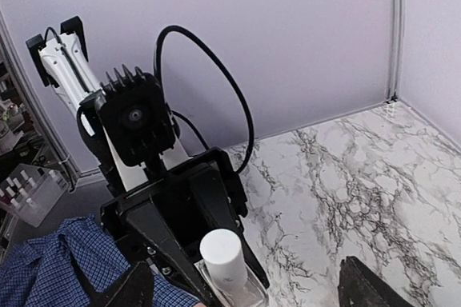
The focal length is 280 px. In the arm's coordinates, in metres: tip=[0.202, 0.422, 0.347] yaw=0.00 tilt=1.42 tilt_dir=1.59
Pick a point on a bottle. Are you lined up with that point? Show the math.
Bottle: pixel (234, 283)
Where the gripper would land if lowered vertically: (255, 302)
Gap right in the image ~ -0.007 m
Gap up in the image ~ 0.002 m
Image right, in the arm's axes = (cos(yaw), sin(yaw)) = (cos(0.00), sin(0.00)) = (1.000, 0.000)
Image up, in the arm's axes = (-sin(yaw), cos(yaw)) = (0.000, 1.000)
Move = gap right * image right + gap up * image up = -0.007 * (1.000, 0.000) + 0.002 * (0.000, 1.000) = (-0.007, 0.002) m
Target = tip + move = (0.202, 0.422) + (-0.007, 0.002) = (0.195, 0.424) m
Distance to move = sqrt((-0.007)**2 + 0.002**2) = 0.007 m
Lined up (within 0.02 m)? 0.007 < 0.02, so yes
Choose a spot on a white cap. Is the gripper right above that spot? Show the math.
White cap: pixel (220, 246)
Where the gripper would land if lowered vertically: (255, 302)
Gap right in the image ~ -0.009 m
Gap up in the image ~ 0.009 m
Image right, in the arm's axes = (cos(yaw), sin(yaw)) = (cos(0.00), sin(0.00)) = (1.000, 0.000)
Image up, in the arm's axes = (-sin(yaw), cos(yaw)) = (0.000, 1.000)
Move = gap right * image right + gap up * image up = -0.009 * (1.000, 0.000) + 0.009 * (0.000, 1.000) = (-0.009, 0.009) m
Target = tip + move = (0.202, 0.422) + (-0.009, 0.009) = (0.193, 0.431) m
Distance to move = sqrt((-0.009)**2 + 0.009**2) = 0.013 m
Lined up (within 0.02 m)? 0.013 < 0.02, so yes
